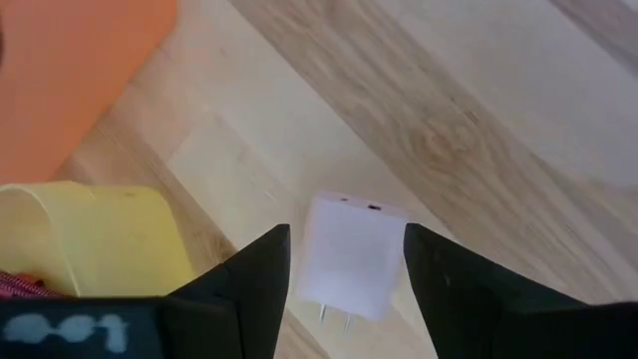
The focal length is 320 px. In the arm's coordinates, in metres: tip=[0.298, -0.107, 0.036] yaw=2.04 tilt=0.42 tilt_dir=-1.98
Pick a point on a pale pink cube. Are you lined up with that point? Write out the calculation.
Pale pink cube: pixel (349, 262)
Spot straight below the gripper: (359, 231)
Offset right in the picture: about -0.004 m
Offset up in the picture: about -0.012 m
Picture right, in the arm's axes = (cos(yaw), sin(yaw)) = (cos(2.04), sin(2.04)) = (-0.452, 0.892)
Picture up, in the arm's axes = (-sin(yaw), cos(yaw)) = (-0.892, -0.452)
Move = offset right * picture right + offset up * picture up = -0.004 * (-0.452, 0.892) + (-0.012) * (-0.892, -0.452) = (0.013, 0.002) m
Goal = tip + move = (0.298, -0.107) + (0.013, 0.002) = (0.311, -0.105) m
Distance to move = sqrt(0.013^2 + 0.002^2) = 0.013 m
Lined up (within 0.02 m)? 0.013 < 0.02, so yes
